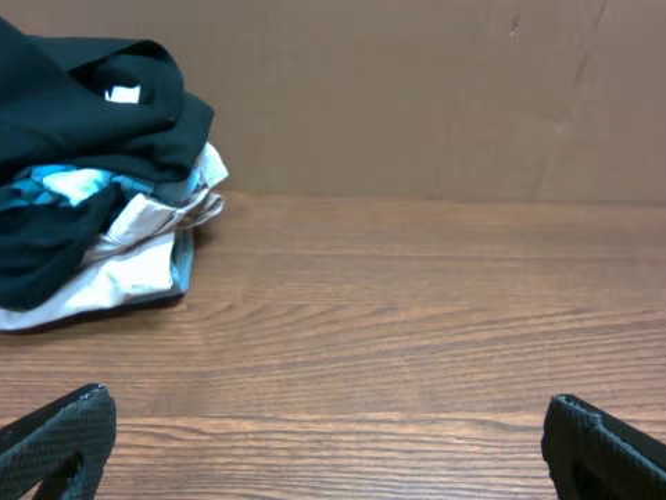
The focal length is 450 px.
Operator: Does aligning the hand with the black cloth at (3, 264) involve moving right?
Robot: no
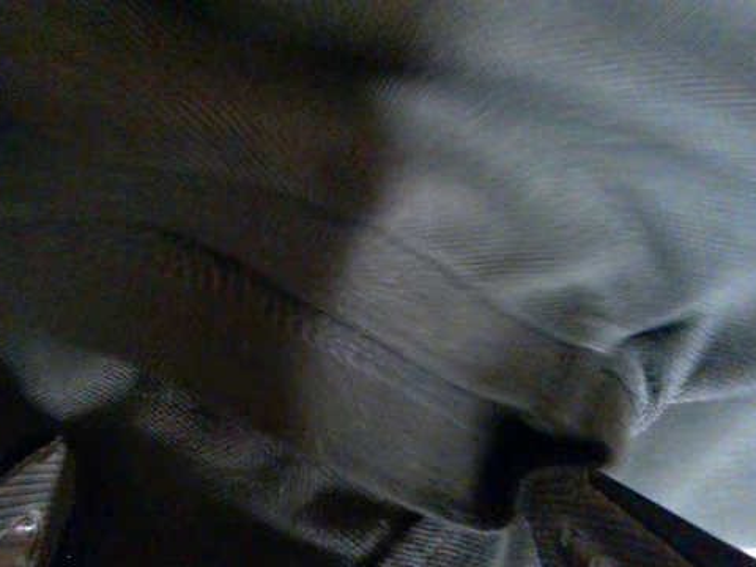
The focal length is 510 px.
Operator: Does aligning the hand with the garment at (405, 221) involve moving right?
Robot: yes
